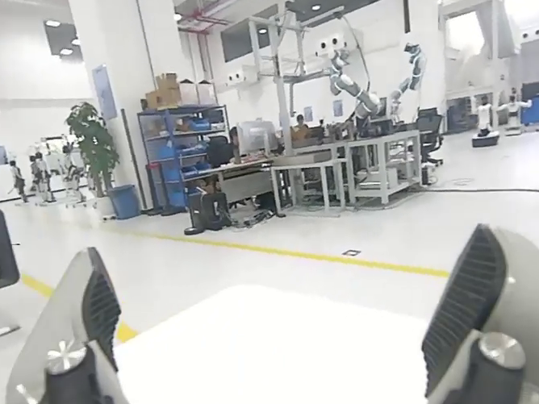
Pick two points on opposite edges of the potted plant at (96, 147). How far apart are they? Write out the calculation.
Physical size ≈ 134.8 cm
Edge pixels: (78, 104), (112, 184)
Apparent size = √((112 - 78)² + (184 - 104)²) = 87 px
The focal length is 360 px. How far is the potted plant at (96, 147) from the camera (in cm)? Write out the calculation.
Distance from the camera = focal length · physical size / apparent size = 360 · 134.8 / 87 = 557.8 cm
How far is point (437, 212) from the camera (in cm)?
361.1
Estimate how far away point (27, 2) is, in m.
6.566
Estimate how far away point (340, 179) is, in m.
4.265
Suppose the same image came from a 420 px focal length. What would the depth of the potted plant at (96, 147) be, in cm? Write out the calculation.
Distance from the camera = focal length · physical size / apparent size = 420 · 134.8 / 87 = 650.8 cm
